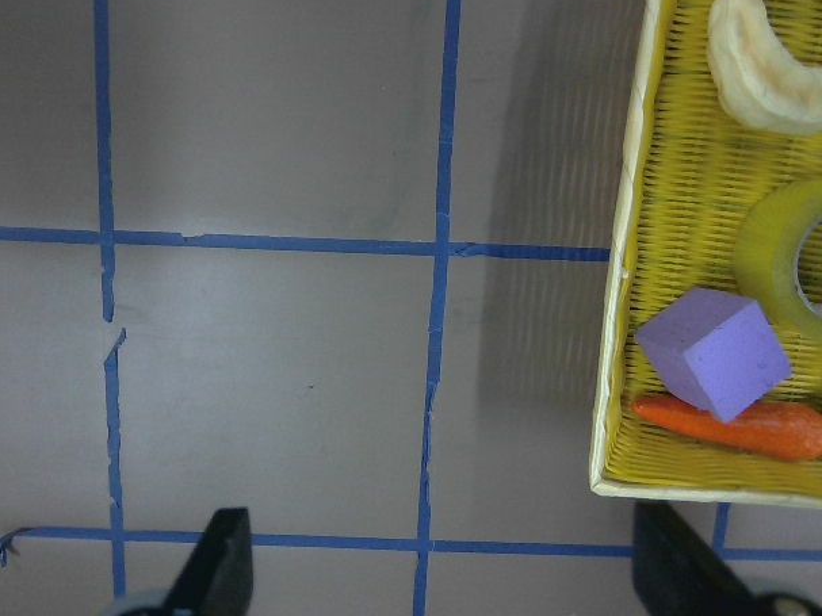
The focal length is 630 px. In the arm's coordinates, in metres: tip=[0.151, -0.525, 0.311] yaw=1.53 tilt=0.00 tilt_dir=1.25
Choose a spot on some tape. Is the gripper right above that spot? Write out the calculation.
Tape: pixel (775, 230)
Where the gripper would land: (407, 321)
Offset right in the image: about 0.245 m
Offset up in the image: about 0.062 m
Image right, in the arm's axes = (cos(yaw), sin(yaw)) = (cos(1.53), sin(1.53)) = (0.041, 0.999)
Image up, in the arm's axes = (-sin(yaw), cos(yaw)) = (-0.999, 0.041)
Move = offset right * image right + offset up * image up = 0.245 * (0.041, 0.999) + 0.062 * (-0.999, 0.041) = (-0.052, 0.247) m
Goal = tip + move = (0.151, -0.525) + (-0.052, 0.247) = (0.099, -0.278) m
Length of the move = sqrt((-0.052)^2 + 0.247^2) = 0.252 m
Lined up (within 0.02 m)? 0.252 >= 0.02, so no
